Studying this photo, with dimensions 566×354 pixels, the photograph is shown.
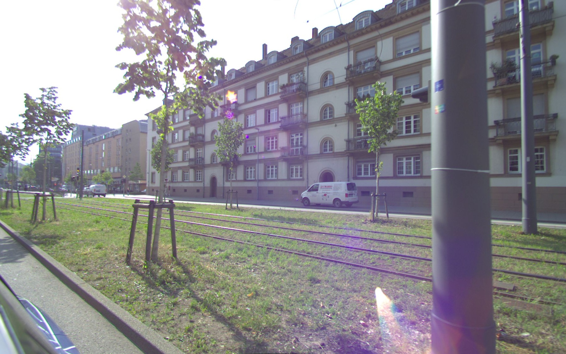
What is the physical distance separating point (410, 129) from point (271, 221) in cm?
1435

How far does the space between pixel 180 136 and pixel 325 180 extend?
28.4 metres

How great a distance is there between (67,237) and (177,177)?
39.0 meters

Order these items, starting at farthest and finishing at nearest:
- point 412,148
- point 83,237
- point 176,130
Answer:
point 176,130 > point 412,148 > point 83,237

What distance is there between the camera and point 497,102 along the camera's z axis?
19.4m

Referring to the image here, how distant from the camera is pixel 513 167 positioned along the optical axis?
1887 cm

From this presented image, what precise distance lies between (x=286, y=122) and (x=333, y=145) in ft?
21.6

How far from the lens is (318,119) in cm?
2907

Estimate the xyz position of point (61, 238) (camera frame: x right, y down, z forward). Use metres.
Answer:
(-7.13, 1.99, 9.65)

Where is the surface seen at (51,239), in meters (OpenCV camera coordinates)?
(-7.24, 1.95, 9.37)

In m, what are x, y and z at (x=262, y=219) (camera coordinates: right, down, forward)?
(-0.88, 2.35, 16.21)

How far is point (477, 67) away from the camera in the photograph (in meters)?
1.86

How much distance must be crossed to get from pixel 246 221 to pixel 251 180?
20.8 m

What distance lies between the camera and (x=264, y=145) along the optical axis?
34.2 metres

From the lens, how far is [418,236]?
10106 mm

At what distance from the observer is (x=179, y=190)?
47.3 meters

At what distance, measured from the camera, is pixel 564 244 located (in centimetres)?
832

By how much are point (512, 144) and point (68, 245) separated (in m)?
23.6

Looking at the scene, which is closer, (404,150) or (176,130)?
(404,150)

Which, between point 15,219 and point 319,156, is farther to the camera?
point 319,156

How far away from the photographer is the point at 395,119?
12.6 metres

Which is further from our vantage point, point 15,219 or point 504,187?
point 504,187

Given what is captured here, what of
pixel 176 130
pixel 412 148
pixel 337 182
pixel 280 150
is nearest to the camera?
pixel 412 148
